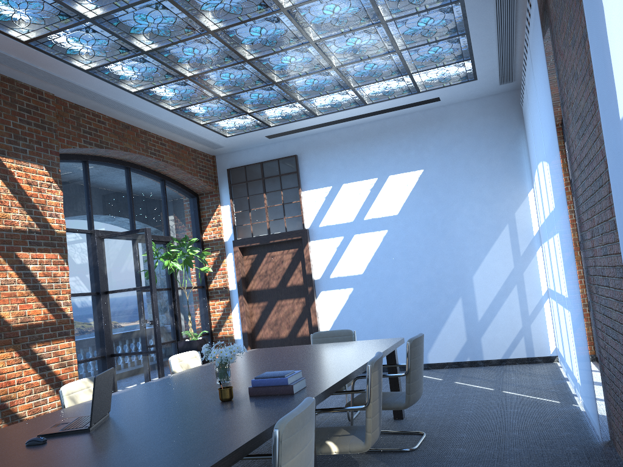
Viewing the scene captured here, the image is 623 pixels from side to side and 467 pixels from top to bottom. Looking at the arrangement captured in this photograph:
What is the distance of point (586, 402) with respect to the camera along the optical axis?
15.6 ft

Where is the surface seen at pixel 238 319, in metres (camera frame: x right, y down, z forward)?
(-1.28, 1.13, 9.43)

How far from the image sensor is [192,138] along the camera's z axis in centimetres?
844

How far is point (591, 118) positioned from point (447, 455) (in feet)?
8.79

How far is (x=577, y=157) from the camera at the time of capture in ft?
12.6

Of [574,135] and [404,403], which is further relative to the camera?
[404,403]

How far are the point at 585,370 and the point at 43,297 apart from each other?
5.29 meters

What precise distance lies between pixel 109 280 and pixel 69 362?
1.51 m

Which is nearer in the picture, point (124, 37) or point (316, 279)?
point (124, 37)

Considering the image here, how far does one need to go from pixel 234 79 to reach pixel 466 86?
3.30 metres

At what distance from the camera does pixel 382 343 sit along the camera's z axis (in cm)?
536

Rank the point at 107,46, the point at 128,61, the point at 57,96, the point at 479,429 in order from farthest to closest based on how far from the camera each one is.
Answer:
the point at 57,96, the point at 128,61, the point at 107,46, the point at 479,429

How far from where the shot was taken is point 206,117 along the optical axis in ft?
25.0

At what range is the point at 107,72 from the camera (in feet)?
19.2

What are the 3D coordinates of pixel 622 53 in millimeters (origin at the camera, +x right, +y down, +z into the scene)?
(1121, -727, 1946)

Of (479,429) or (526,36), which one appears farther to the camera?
(526,36)

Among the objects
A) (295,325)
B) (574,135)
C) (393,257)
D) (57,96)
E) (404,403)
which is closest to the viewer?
(574,135)

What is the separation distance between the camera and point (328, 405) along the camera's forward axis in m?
6.54

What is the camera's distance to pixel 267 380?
128 inches

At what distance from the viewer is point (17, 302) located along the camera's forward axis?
17.7ft

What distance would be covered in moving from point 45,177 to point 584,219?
536cm

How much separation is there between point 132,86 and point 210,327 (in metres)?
4.56

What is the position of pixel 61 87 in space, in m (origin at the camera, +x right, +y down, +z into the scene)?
(-2.80, -1.88, 6.05)
